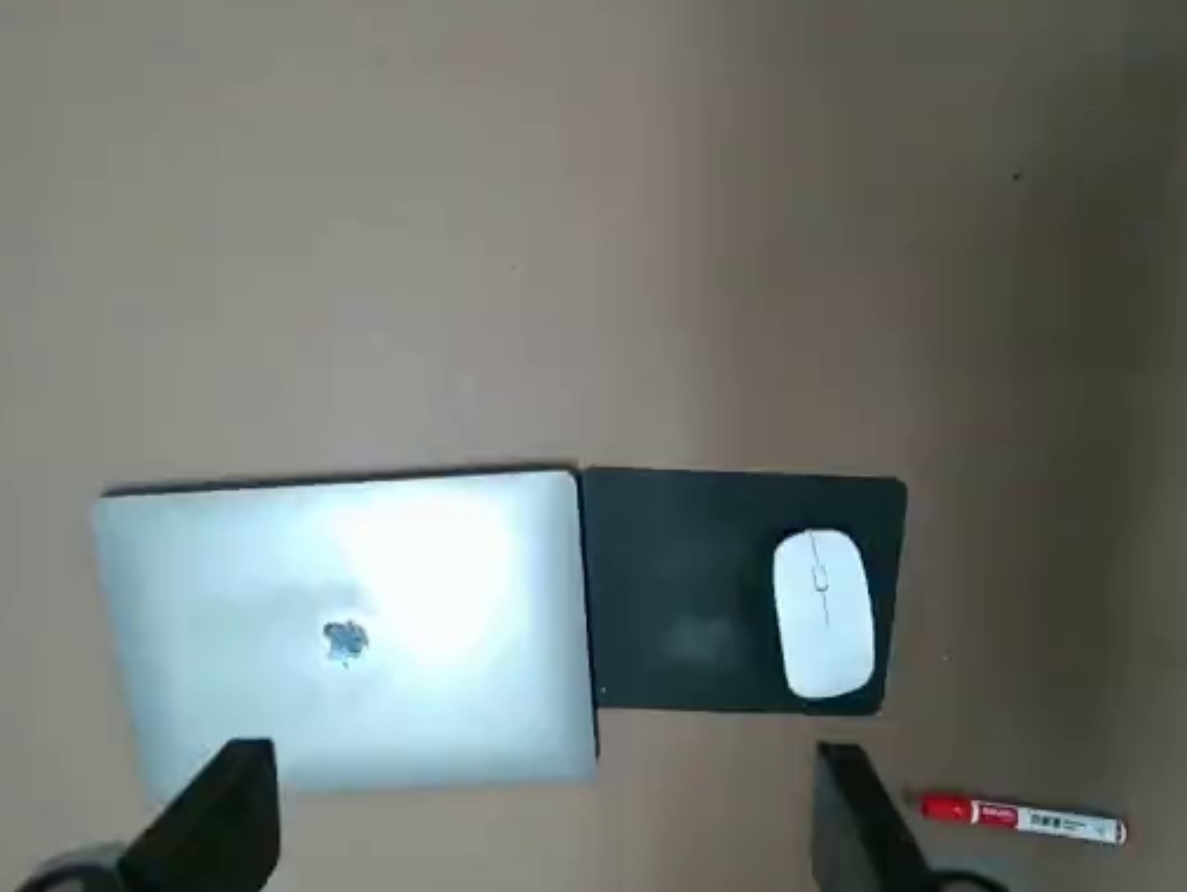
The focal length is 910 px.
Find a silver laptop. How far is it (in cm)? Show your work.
Pixel: (390, 630)
Opposite edges: (119, 649), (585, 623)
Size in pixels = sqrt((585 - 119)^2 + (649 - 623)^2) = 467 px
Real size ≈ 30.3 cm
Distance from the camera = focal length * real size / size in pixels = 910 * 30.3 / 467 = 59.0 cm
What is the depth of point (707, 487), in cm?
57.2
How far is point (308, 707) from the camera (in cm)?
59.1
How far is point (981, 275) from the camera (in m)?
0.55
